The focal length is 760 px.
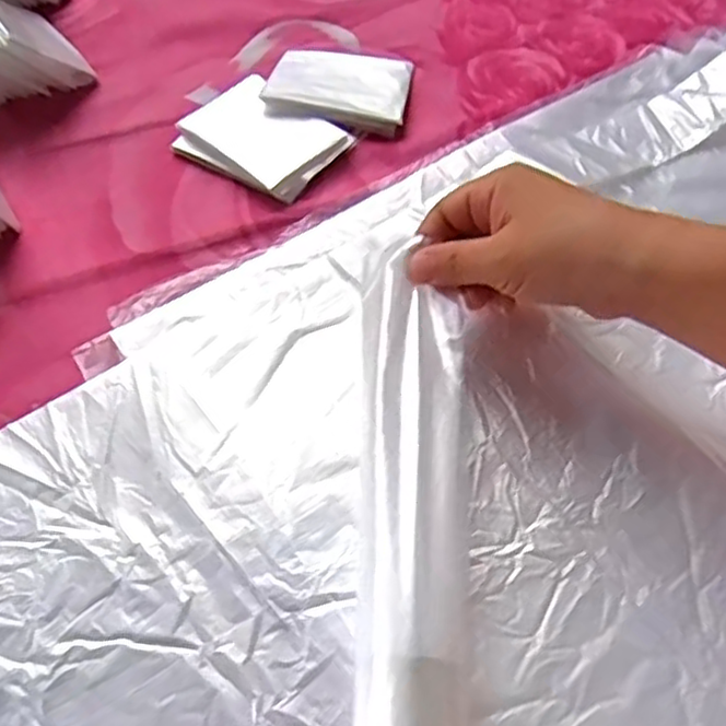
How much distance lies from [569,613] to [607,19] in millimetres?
395

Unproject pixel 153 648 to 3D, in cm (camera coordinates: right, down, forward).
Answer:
(-8.5, 11.6, 30.7)

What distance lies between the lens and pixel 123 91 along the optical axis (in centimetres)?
47.7

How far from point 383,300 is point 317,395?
0.184 ft

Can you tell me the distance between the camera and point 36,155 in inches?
17.51

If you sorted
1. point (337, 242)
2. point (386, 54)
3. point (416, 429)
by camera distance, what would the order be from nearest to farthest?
1. point (416, 429)
2. point (337, 242)
3. point (386, 54)

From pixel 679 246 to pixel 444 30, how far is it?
0.285 metres

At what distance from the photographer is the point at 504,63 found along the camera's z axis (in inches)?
19.13

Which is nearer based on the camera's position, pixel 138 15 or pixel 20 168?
pixel 20 168

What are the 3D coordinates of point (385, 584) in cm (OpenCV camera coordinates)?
(0.8, 8.3, 28.3)

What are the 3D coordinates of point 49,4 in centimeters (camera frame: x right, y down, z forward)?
(-21.4, -24.5, 51.9)

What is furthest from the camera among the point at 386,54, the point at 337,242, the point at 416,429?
the point at 386,54

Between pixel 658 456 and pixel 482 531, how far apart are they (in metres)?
0.089

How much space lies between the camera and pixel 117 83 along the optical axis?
48.0cm

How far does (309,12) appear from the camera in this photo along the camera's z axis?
1.687ft

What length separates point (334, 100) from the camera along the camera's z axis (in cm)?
45.4

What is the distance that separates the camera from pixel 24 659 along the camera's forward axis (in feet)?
0.997

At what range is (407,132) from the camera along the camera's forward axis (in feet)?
1.495

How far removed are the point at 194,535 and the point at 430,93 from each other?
30.2cm

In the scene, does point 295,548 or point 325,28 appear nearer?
point 295,548

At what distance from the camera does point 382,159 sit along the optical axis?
0.446 metres

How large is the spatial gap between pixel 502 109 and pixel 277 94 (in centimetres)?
13.7

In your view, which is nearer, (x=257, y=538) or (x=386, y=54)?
(x=257, y=538)
